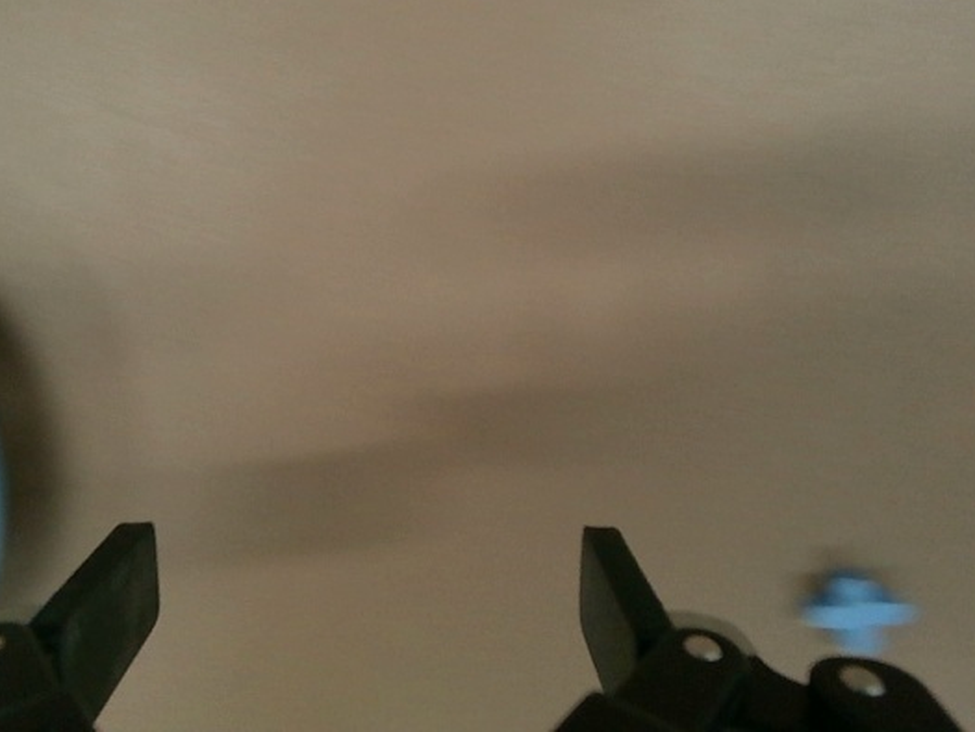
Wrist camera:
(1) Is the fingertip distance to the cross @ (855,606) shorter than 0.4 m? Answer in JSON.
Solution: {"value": true}
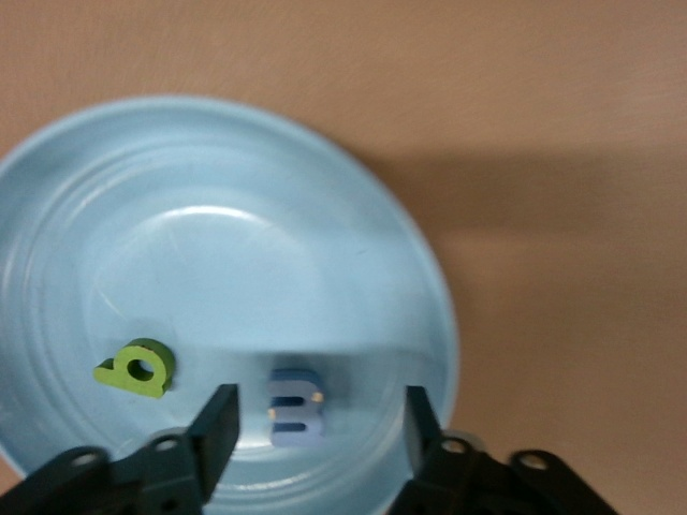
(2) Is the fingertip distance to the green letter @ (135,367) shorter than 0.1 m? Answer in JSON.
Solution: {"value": true}
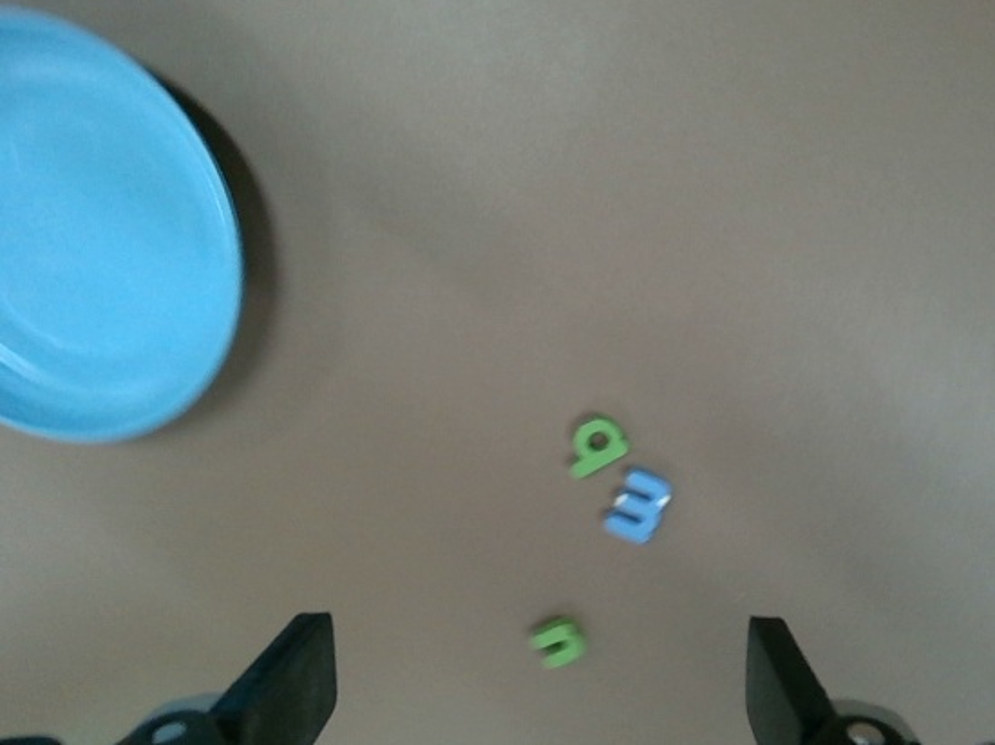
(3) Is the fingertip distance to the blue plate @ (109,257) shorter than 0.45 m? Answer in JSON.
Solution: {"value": true}
